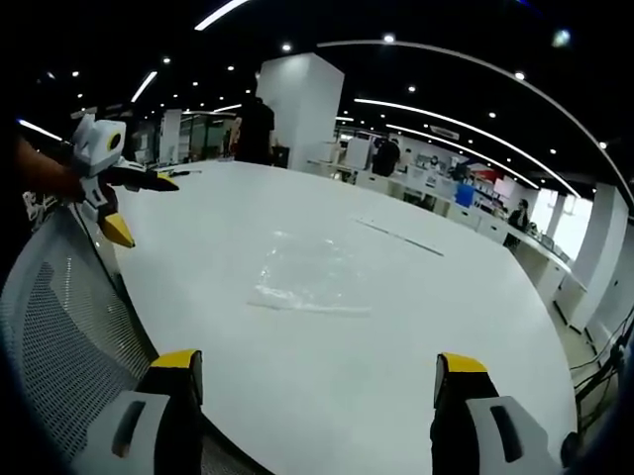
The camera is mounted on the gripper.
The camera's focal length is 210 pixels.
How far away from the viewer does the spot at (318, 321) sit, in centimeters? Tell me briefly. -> The spot at (318, 321) is at a depth of 25.9 cm.
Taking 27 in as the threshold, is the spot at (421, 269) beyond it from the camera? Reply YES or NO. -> NO
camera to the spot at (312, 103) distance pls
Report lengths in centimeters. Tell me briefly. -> The distance between the lens and the spot at (312, 103) is 218.0 cm.
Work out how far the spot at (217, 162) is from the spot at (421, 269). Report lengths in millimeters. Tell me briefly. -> The distance of the spot at (217, 162) from the spot at (421, 269) is about 1733 mm.
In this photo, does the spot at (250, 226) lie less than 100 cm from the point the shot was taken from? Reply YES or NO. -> YES
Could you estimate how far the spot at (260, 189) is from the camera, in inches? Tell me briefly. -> The depth of the spot at (260, 189) is 32.0 in.
